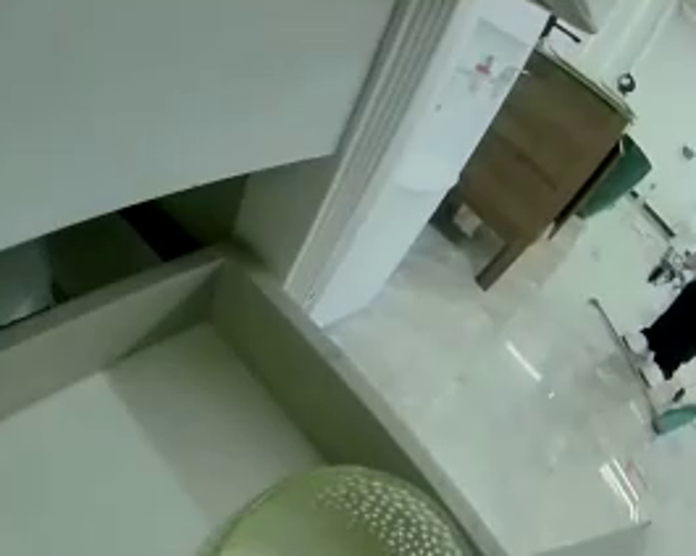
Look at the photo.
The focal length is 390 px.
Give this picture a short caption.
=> Open drawer in a bright room
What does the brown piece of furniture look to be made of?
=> It looks like it is made of wood.
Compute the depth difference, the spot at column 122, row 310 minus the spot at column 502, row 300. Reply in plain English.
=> My estimate is -144.6 cm.
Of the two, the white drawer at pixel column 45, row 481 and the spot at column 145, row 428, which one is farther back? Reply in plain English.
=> The more distant is the spot at column 145, row 428.
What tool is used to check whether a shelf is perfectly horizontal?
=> A spirit level
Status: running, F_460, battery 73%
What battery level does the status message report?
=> The battery level is 73%.
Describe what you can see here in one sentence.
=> A tilted view shows an open pale drawer with a round green object with small holes or dots at the bottom edge, and a room with a shiny floor and brown furniture beyond.
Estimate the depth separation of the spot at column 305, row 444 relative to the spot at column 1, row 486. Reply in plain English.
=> 11.0 cm more distance.
